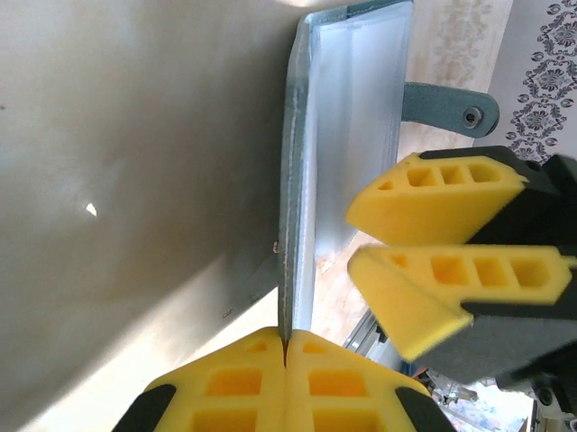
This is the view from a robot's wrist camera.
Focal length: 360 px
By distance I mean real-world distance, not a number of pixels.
<question>How far is pixel (230, 204) from pixel (218, 297)? No need to be exact.</question>
<answer>~33mm.</answer>
<question>What is the distance between the camera and pixel (149, 80)? No need to be exact.</question>
<answer>~77mm.</answer>
<question>the depth at pixel (361, 322)? No need to be exact.</question>
<answer>~298mm.</answer>
<question>Range to pixel (218, 297)? No need to be exact.</question>
<answer>~121mm.</answer>
<question>Which one is closer up, pixel (230, 204) or pixel (520, 71)?</question>
<answer>Pixel (230, 204).</answer>
<question>I want to know how far pixel (149, 80) is from pixel (520, 71). No need to be exact.</question>
<answer>~624mm.</answer>
